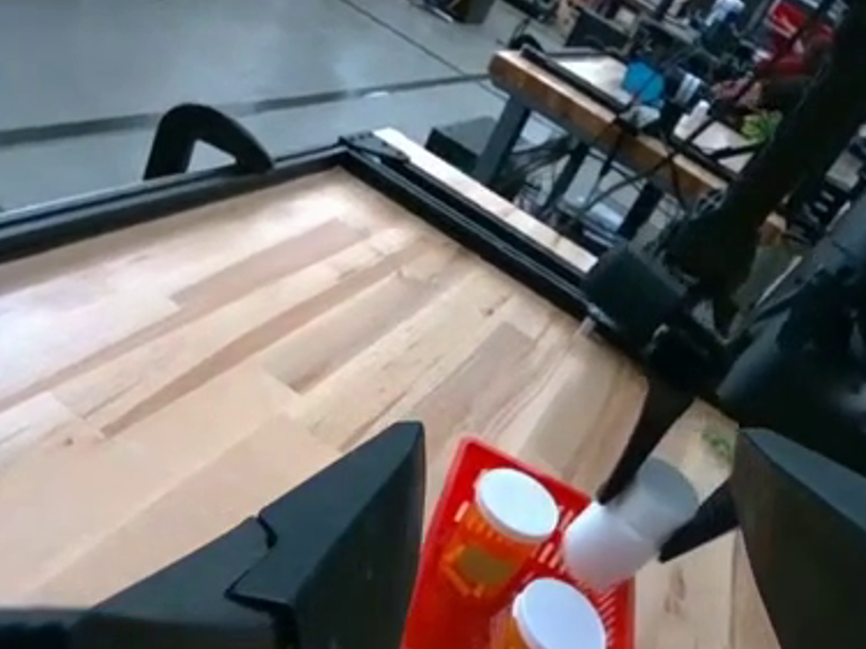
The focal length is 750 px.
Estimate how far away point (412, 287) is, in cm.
66.4
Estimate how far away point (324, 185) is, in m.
0.746
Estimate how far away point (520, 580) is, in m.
0.416
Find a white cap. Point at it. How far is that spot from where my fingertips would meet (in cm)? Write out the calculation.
Where the fingertips would meet: pixel (591, 467), depth ≈ 11.0 cm
White cap: pixel (513, 502), depth ≈ 38.6 cm
Forward = object depth − fingertip depth = 38.6 − 11.0 = 27.6 cm
Right of the fingertips ≈ -1.4 cm
Down from the fingertips ≈ 6.6 cm
Straight-line distance = √(forward² + right² + down²) = √(27.6² + (-1.4)² + 6.6²) = 28.4 cm
